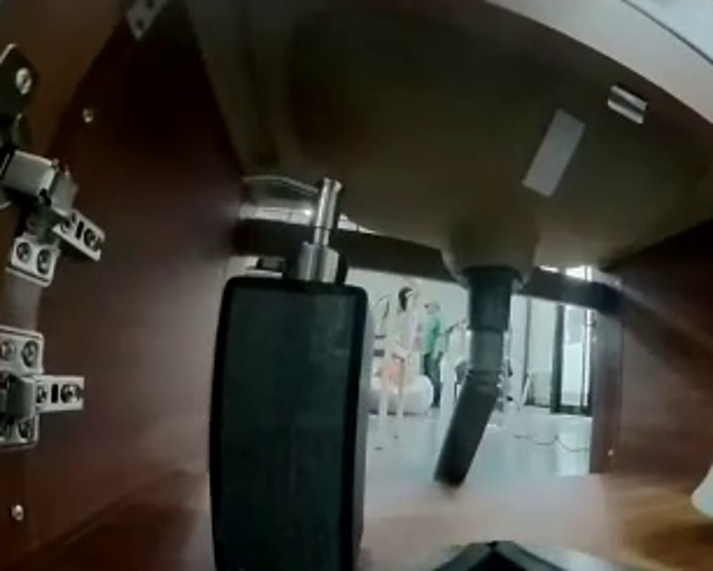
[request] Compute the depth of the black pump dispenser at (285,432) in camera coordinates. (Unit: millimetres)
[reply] 138
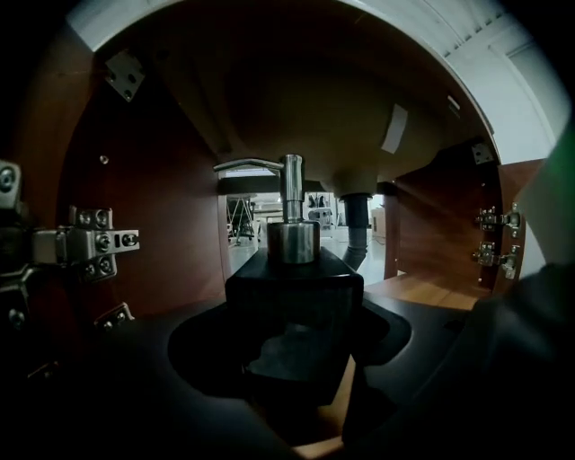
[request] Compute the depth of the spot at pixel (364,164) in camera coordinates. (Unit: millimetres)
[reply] 171
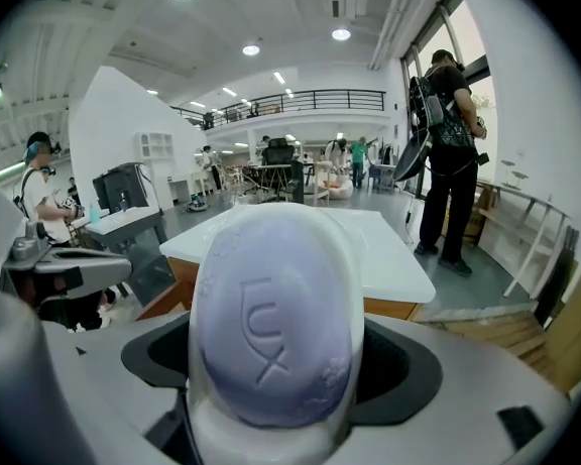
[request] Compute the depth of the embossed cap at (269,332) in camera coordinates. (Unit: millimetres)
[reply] 65
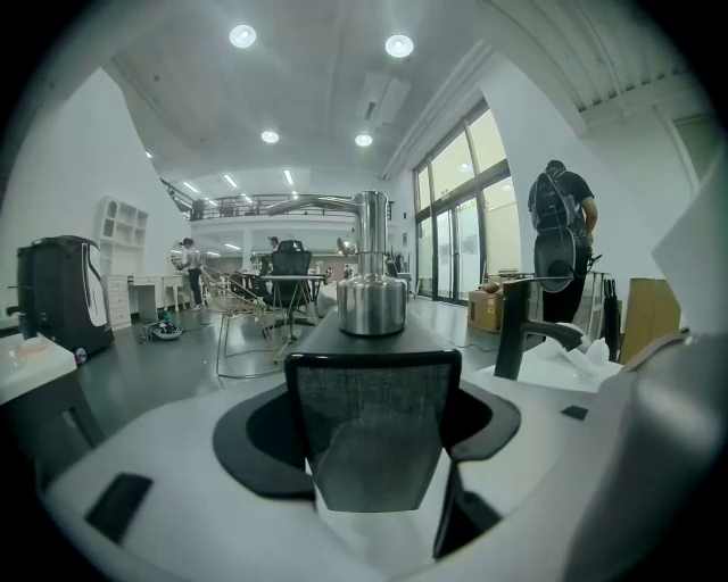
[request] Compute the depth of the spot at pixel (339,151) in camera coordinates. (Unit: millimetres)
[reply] 4416
